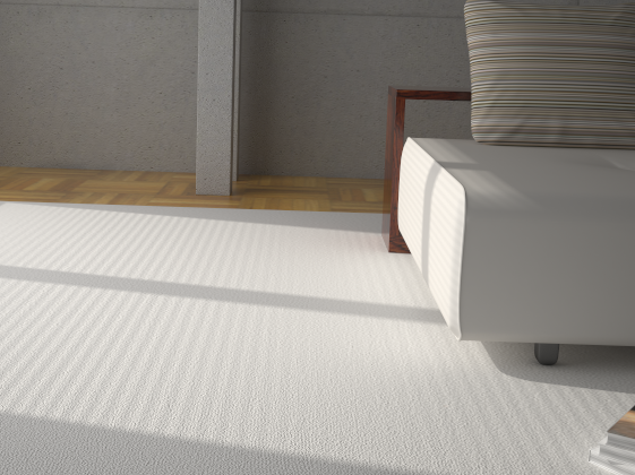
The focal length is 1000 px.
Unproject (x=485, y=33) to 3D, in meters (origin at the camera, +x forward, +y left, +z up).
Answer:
(4.16, -0.70, 0.85)

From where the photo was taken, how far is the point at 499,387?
275 cm

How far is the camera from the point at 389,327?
129 inches

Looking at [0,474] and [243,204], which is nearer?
[0,474]

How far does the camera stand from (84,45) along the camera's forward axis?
6.57 meters

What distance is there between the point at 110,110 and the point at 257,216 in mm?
1973

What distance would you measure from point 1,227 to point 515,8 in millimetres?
2524

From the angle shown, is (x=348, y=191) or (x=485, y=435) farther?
(x=348, y=191)

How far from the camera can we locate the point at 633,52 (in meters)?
4.11

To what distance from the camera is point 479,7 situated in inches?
167

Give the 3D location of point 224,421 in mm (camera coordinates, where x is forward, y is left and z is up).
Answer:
(2427, 224, -442)

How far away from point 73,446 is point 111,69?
470cm

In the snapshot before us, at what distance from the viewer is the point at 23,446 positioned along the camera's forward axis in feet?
7.33

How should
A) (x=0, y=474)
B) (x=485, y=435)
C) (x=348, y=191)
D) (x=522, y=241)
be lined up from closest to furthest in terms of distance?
(x=0, y=474) → (x=485, y=435) → (x=522, y=241) → (x=348, y=191)

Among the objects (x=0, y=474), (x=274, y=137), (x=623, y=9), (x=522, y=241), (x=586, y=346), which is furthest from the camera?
(x=274, y=137)

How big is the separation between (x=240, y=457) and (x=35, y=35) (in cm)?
499

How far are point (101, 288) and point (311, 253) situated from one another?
3.45 ft

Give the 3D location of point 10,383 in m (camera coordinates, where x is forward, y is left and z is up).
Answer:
(2.62, 0.80, -0.38)

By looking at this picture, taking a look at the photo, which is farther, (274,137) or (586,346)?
(274,137)

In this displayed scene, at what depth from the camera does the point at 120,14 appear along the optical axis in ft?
21.4

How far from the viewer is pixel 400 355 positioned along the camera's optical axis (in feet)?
9.79

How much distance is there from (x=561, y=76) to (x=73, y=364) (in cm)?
230

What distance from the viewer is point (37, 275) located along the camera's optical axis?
3.77 m
